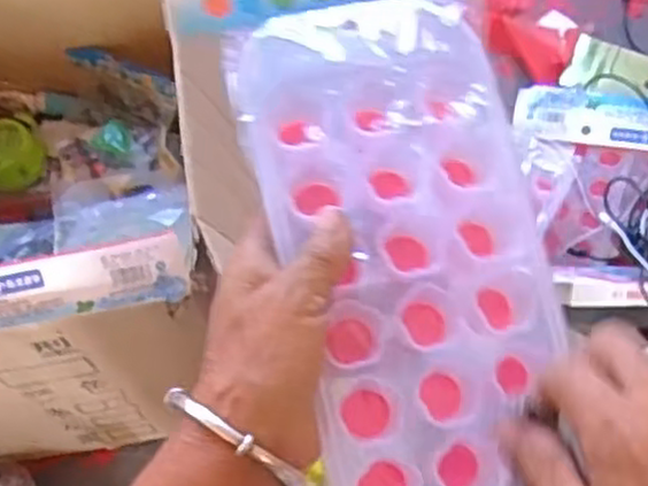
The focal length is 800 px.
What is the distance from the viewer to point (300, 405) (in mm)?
308

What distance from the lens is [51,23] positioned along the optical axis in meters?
0.860

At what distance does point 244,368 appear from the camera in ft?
0.980

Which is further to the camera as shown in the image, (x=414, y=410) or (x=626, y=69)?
(x=626, y=69)

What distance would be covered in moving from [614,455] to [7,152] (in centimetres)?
77.4

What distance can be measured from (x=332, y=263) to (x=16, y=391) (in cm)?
43.7

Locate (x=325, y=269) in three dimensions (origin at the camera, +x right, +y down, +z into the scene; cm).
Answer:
(0.1, 1.2, 32.6)

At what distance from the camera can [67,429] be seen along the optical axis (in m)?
0.739

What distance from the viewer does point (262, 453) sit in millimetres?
298

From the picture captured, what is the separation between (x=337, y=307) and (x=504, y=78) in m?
0.682

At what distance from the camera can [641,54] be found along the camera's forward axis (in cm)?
92.4

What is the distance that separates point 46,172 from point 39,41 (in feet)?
0.427

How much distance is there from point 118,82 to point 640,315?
574mm

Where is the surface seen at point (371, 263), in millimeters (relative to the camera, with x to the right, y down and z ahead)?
(21, 10, 348)

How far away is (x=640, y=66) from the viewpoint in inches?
36.20

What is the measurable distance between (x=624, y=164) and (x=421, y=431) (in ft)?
1.868

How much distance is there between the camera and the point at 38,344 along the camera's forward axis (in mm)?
593

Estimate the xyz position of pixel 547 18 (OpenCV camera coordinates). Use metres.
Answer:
(0.272, -0.266, 0.996)

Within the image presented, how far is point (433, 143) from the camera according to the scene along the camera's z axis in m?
0.370
